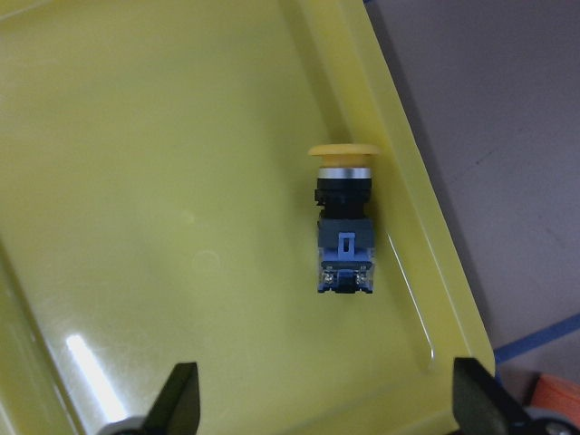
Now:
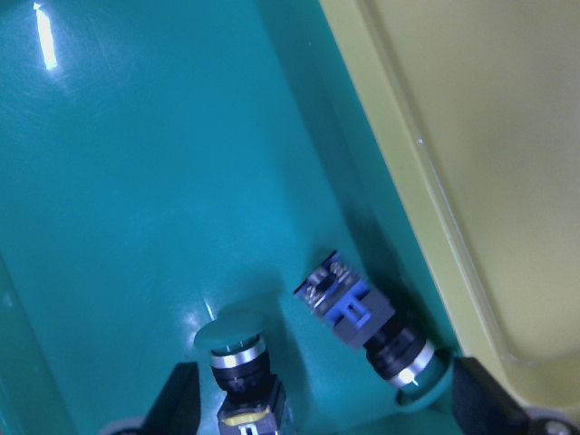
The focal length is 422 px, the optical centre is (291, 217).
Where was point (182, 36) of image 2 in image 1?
out of view
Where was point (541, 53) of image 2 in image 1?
[123, 231]
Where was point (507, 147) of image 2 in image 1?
[95, 310]
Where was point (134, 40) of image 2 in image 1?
out of view
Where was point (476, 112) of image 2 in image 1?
[68, 280]
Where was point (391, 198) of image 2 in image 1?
out of view
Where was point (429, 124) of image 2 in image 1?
[26, 289]
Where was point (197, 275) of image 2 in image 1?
out of view
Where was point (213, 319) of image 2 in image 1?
out of view
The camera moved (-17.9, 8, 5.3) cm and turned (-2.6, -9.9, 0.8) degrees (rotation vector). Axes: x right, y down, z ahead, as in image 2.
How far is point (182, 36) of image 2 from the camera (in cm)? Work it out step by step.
Same point in image 1: out of view, so can't triangulate
Depth ≈ 22.5 cm
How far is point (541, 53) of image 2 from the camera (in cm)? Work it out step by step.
Same point in image 1: (123, 231)
Lens distortion: small
Without the rotation = (123, 231) rotated by (2.6, 9.9, -0.8) degrees = (203, 213)
Parallax in x = 203 − 541 = -338 px
Pixels from centre = 203 − 291 = -88 px
Depth = (focal length × move right − pixels from centre × move ahead) ÷ parallax = (422 × (-17.9) − (-88) × 5.3) ÷ (-338) = (-7553.8 − (-466.4)) ÷ (-338) = -7087.4 ÷ (-338) = 21.0 cm
